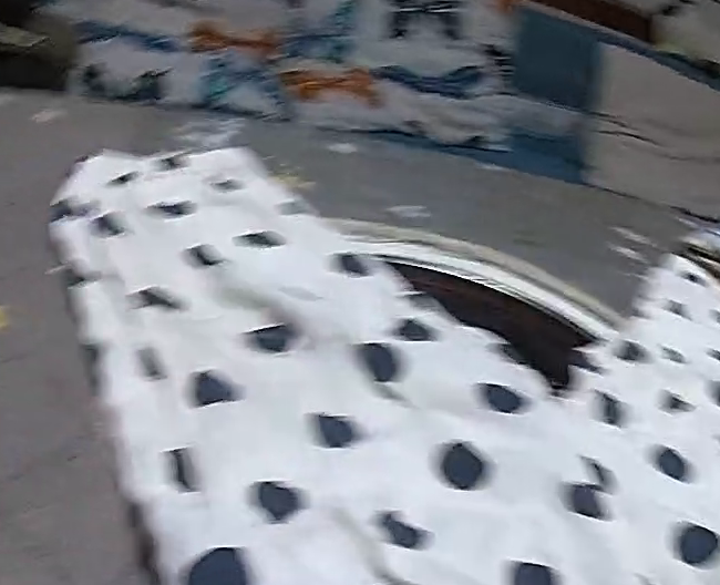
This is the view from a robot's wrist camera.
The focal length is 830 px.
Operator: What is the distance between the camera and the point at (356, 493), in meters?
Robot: Roughly 0.276 meters
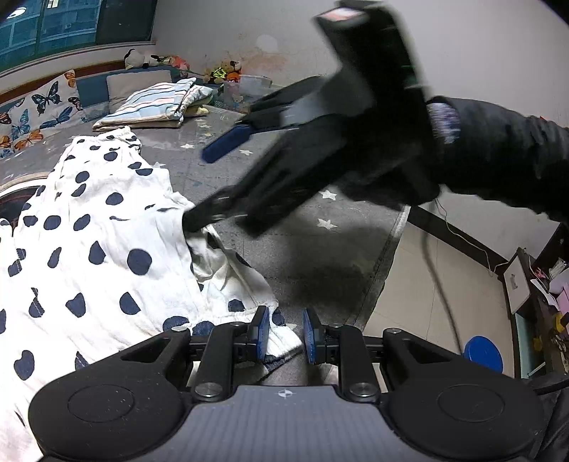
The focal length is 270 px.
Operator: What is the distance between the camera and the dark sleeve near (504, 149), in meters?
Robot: Roughly 0.165 meters
